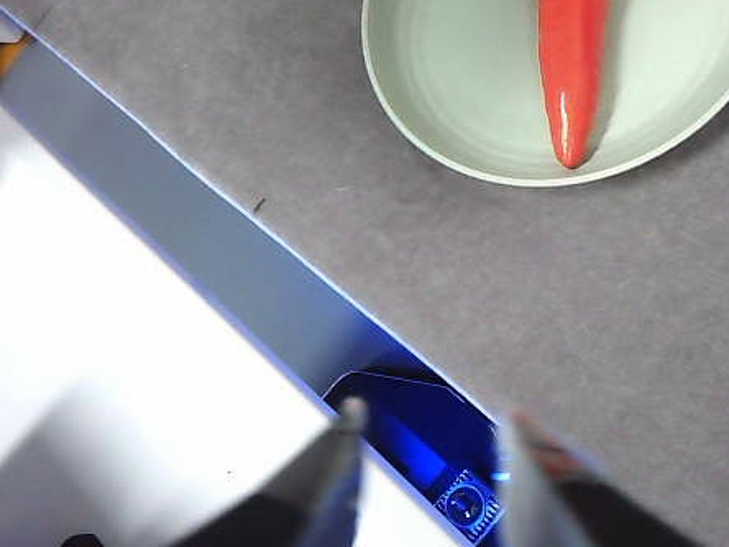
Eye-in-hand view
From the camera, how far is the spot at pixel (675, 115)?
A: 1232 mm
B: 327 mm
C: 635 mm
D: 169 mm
B

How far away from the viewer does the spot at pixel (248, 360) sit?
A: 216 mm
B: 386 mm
B

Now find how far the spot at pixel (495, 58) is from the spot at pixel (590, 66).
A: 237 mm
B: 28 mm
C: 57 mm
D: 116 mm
C

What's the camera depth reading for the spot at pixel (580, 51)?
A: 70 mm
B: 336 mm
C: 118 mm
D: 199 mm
B

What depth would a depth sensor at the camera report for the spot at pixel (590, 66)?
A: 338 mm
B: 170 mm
A

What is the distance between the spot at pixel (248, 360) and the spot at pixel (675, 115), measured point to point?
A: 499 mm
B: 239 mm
B

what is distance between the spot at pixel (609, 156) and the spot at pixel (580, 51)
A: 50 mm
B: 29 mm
A

